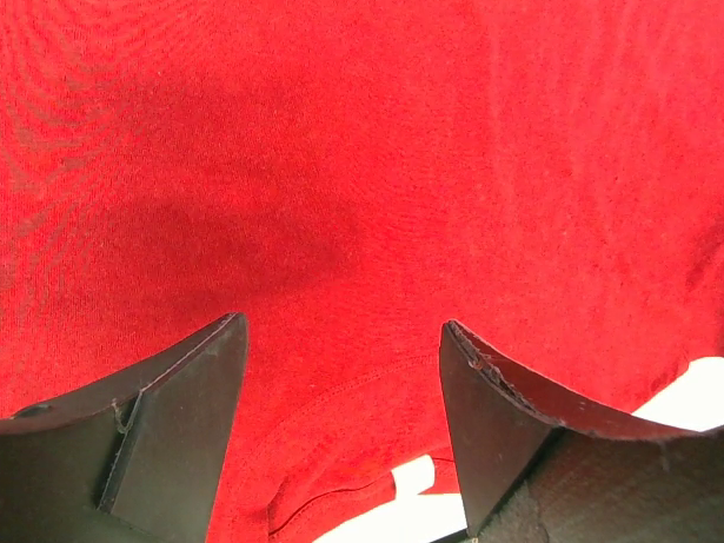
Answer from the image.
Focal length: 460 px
What is the distance between the camera and the point at x=666, y=315? Reply in plain English. The camera is 31 centimetres from the point at x=666, y=315.
What distance is the point at x=172, y=259 from the camera at? Reply in plain English. About 17 centimetres.
Quick one: the point at x=263, y=467 or the point at x=200, y=185, which is farther out from the camera? Reply in plain English. My answer is the point at x=263, y=467.
Need to know if the point at x=484, y=295 is further from the camera than the point at x=371, y=137. Yes or no? yes
So how far away from us is the point at x=314, y=366 in this picture? Reply in plain English. Maybe 21 centimetres.
